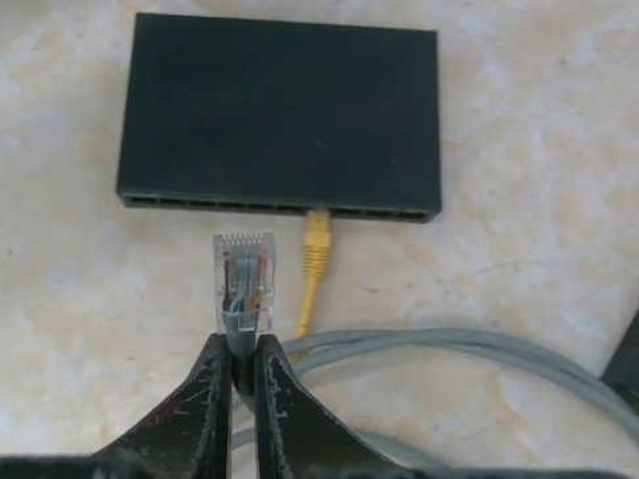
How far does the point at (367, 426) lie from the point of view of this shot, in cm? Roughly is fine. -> 28
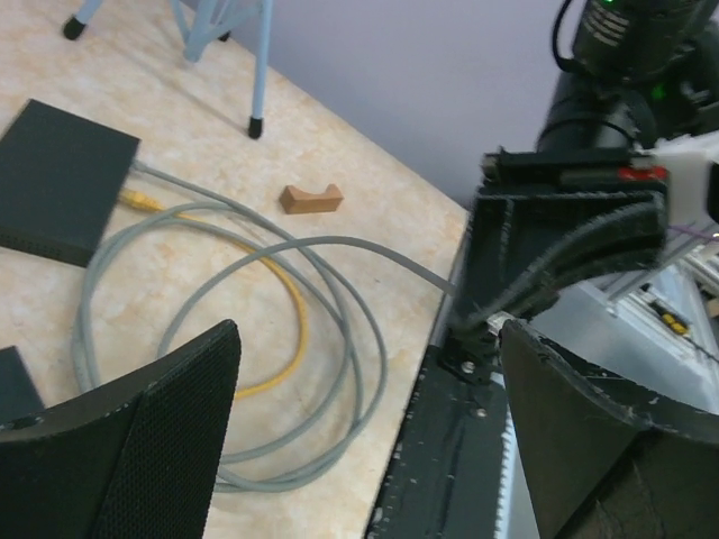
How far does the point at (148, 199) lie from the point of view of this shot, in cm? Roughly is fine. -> 47
